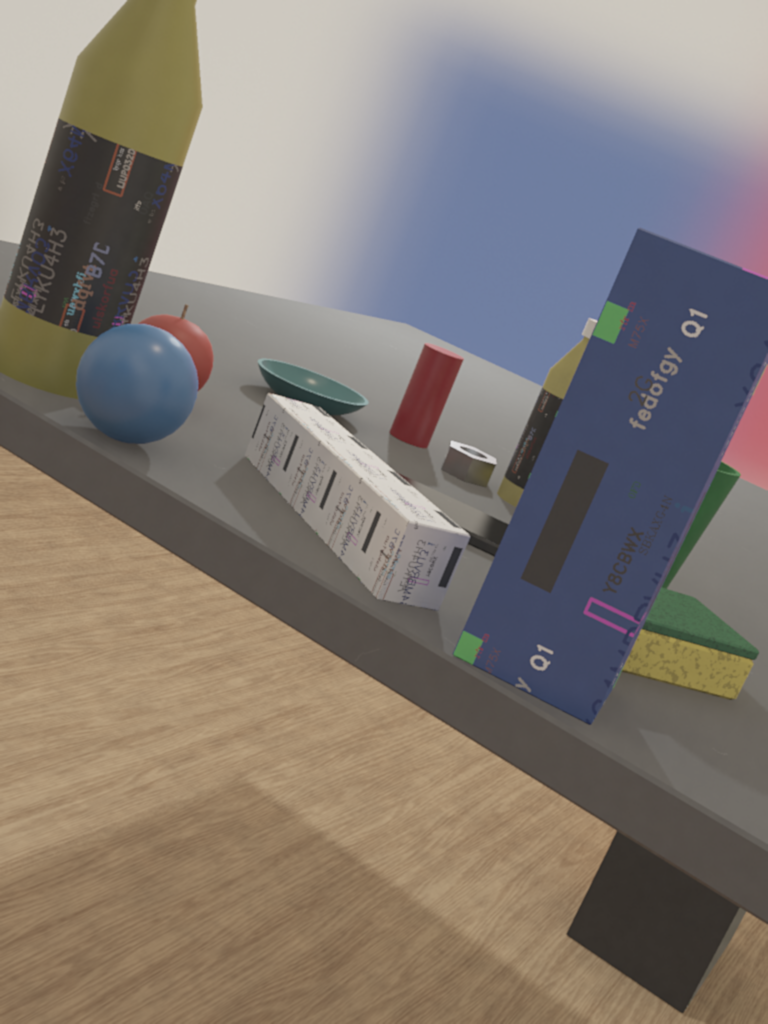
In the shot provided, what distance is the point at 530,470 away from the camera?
2.985ft

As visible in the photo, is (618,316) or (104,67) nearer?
(618,316)

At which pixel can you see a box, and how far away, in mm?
[620,474], 519 mm

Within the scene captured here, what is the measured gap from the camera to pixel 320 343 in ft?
4.406

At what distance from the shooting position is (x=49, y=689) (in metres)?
2.372

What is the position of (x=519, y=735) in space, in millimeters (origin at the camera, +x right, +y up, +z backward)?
(60, -100, -536)

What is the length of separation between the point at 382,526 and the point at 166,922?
142.6cm

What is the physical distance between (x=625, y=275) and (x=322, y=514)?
221 mm

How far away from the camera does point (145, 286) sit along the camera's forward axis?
124.7cm

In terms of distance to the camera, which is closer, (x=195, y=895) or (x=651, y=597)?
(x=651, y=597)

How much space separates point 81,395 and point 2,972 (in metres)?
1.223

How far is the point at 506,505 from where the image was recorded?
910mm

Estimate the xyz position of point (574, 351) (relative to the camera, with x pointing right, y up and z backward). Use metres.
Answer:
(0.143, 0.120, -0.903)

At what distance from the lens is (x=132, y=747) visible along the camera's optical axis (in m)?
2.285

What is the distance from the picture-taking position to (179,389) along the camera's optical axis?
2.142 ft

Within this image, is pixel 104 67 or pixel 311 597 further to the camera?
pixel 104 67

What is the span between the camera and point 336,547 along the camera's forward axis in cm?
63.1

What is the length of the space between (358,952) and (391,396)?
44.46 inches
